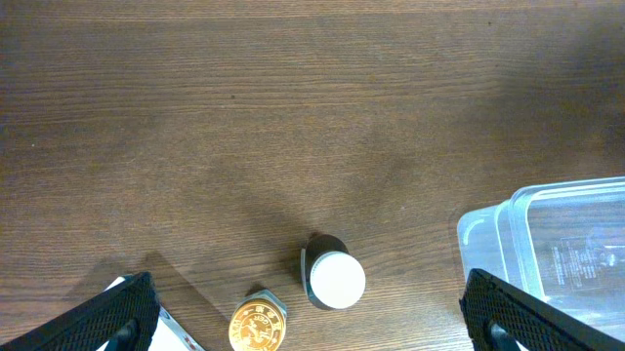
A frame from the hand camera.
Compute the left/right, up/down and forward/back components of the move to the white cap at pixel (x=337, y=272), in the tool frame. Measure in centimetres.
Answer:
right: 1.4 cm; down: 5.4 cm; forward: 6.5 cm
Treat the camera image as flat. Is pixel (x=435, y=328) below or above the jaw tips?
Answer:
below
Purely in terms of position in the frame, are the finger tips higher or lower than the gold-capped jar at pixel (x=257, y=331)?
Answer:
higher
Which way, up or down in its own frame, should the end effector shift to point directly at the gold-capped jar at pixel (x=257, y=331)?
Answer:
down
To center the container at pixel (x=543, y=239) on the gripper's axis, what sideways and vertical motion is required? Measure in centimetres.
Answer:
right: 22.4 cm; down: 11.7 cm
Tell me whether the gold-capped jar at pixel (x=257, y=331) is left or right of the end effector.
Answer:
left
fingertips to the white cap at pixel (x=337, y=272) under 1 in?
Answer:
nope
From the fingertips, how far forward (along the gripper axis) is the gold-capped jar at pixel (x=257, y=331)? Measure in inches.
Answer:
3.1 in
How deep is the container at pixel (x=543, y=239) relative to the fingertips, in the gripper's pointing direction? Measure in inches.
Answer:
6.9 in
